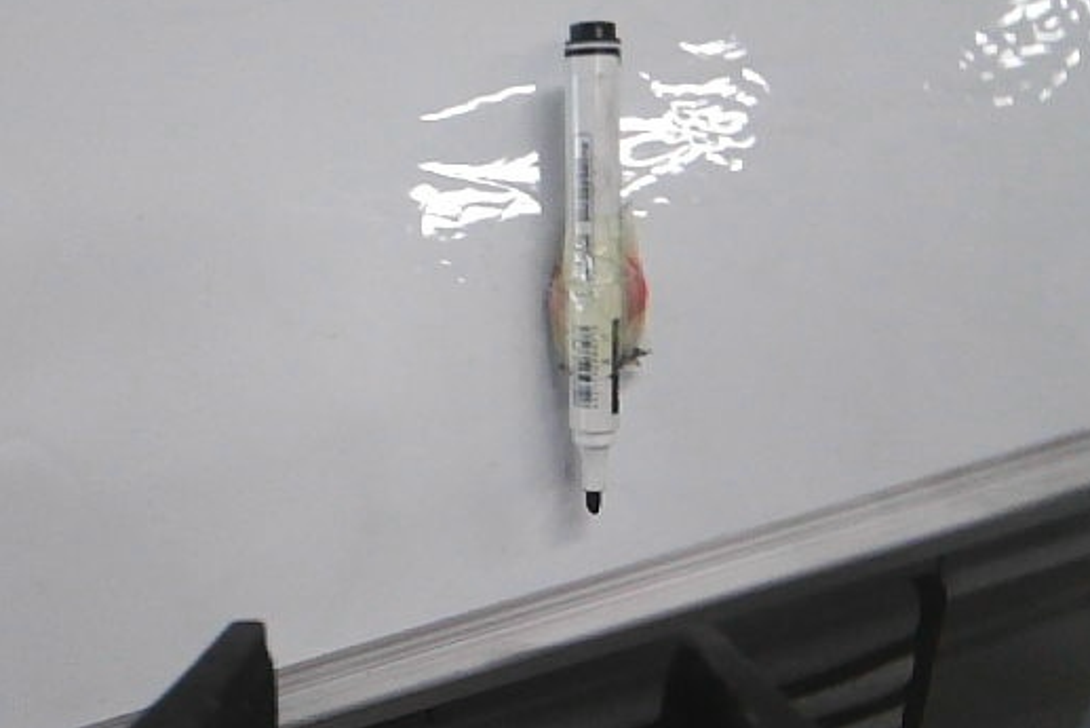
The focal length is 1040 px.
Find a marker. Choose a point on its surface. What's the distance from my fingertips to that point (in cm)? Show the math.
Where the fingertips would meet: at (465, 696), depth ≈ 11.6 cm
Marker: at (591, 254), depth ≈ 28.9 cm
Forward = object depth - fingertip depth = 28.9 - 11.6 = 17.3 cm
Right of the fingertips ≈ 3.4 cm
Down from the fingertips ≈ -7.4 cm
Distance = √(forward² + right² + down²) = √(17.3² + 3.4² + (-7.4)²) = 19.1 cm
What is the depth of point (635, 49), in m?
0.302
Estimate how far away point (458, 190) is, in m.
0.304
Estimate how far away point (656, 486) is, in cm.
32.7
